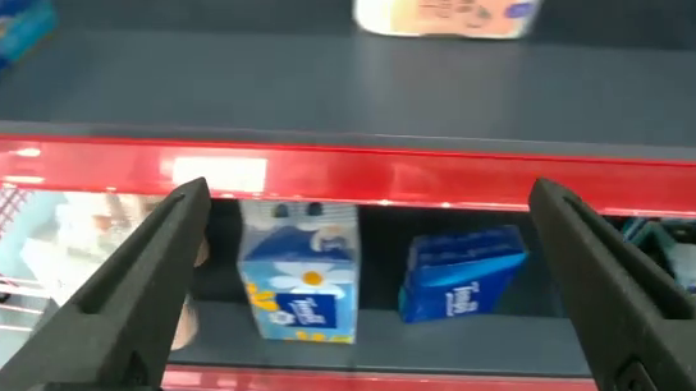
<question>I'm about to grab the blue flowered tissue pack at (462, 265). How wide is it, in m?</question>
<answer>approx. 0.144 metres</answer>
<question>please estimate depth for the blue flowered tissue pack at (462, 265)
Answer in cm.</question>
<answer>approx. 51.4 centimetres</answer>
